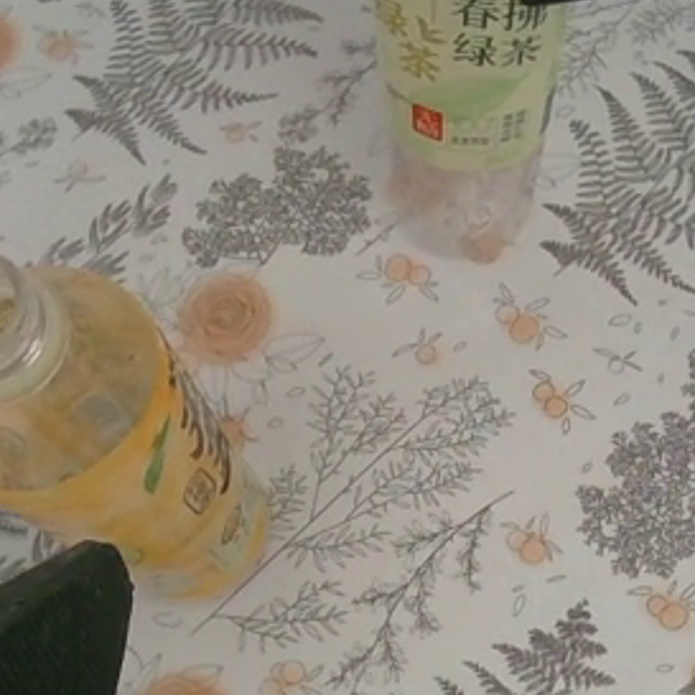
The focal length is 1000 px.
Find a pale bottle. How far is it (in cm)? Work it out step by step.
Pixel: (57, 406)
Endpoints: (31, 521), (143, 309)
Size in pixels = √((143 - 31)² + (521 - 309)²) = 240 px
True size ≈ 5.9 cm
Distance = focal length × true size / size in pixels = 1000 × 5.9 / 240 = 24.6 cm
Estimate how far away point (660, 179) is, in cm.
44.6
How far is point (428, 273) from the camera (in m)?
0.436
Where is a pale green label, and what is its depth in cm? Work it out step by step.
Pixel: (469, 57)
Endpoints: (380, 52), (557, 74)
Size in pixels = √((557 - 380)² + (74 - 52)²) = 178 px
True size ≈ 5.8 cm
Distance = focal length × true size / size in pixels = 1000 × 5.8 / 178 = 32.6 cm
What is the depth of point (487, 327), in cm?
42.7
